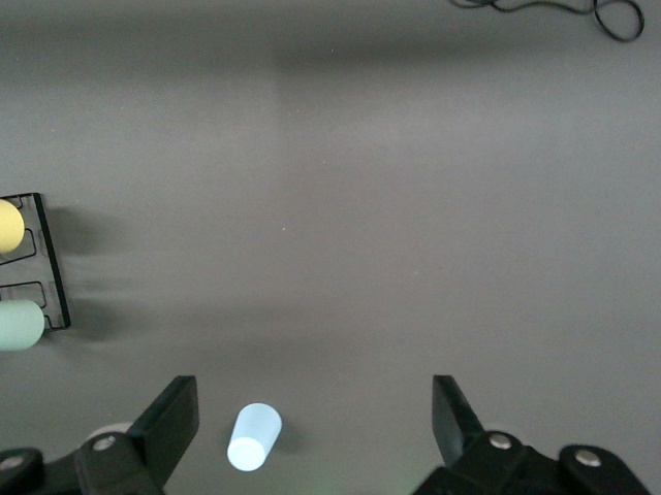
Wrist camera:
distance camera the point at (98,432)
700 millimetres
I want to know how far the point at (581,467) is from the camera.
93 millimetres
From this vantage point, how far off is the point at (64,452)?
710 millimetres
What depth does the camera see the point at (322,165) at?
604 millimetres
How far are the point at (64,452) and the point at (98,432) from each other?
78 millimetres
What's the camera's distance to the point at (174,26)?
578 millimetres
